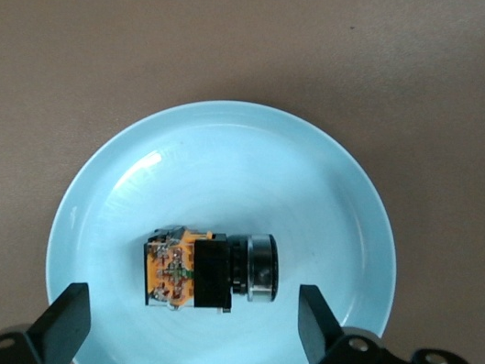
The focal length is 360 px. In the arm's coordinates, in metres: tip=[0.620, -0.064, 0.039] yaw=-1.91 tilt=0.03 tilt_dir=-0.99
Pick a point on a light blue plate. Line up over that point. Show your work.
Light blue plate: pixel (218, 166)
Where the gripper would land: (195, 292)
Gap right in the image ≈ 0.013 m
Gap up in the image ≈ 0.062 m
Image right, in the arm's axes = (cos(yaw), sin(yaw)) = (cos(-1.91), sin(-1.91)) = (-0.333, -0.943)
Image up, in the arm's axes = (-sin(yaw), cos(yaw)) = (0.943, -0.333)
Move = gap right × image right + gap up × image up = 0.013 × (-0.333, -0.943) + 0.062 × (0.943, -0.333) = (0.054, -0.033) m
Target = tip + move = (0.620, -0.064) + (0.054, -0.033) = (0.674, -0.097) m
Length of the move = √(0.054² + (-0.033)²) = 0.063 m
Lined up to begin with (within 0.02 m)? 0.063 ≥ 0.02, so no
